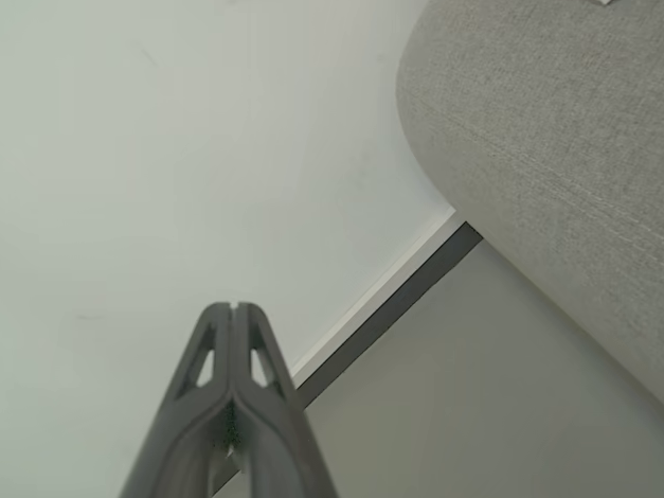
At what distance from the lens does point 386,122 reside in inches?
24.86

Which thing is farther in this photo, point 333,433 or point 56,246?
point 333,433

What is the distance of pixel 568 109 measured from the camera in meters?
0.270

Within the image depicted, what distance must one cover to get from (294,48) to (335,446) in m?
0.532

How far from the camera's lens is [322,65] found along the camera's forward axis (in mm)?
577

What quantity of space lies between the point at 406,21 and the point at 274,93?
0.508 ft

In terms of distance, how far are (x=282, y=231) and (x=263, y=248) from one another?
33 millimetres

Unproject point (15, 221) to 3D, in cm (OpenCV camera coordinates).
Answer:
(-36.9, -3.4, 55.6)

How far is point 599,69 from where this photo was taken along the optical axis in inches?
10.21

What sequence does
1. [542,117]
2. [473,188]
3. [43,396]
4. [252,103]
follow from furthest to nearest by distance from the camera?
1. [43,396]
2. [252,103]
3. [473,188]
4. [542,117]

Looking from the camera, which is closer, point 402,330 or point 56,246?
point 56,246

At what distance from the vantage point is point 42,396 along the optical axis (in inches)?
27.04

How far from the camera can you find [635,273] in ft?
0.774

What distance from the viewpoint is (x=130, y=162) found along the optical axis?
56.5 centimetres

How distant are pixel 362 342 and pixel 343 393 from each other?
0.275 ft

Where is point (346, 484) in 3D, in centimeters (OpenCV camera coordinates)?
(2.0, 31.8, 69.0)

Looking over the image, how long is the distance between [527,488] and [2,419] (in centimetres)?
69.8

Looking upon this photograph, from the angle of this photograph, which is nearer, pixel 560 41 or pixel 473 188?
pixel 560 41

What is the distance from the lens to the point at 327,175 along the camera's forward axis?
0.643 metres

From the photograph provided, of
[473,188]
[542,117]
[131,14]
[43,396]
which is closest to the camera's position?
[542,117]

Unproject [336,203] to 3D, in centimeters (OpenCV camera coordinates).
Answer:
(0.3, -5.6, 66.6)

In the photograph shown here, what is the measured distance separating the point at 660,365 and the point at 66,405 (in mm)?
728

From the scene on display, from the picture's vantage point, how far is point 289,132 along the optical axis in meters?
0.604
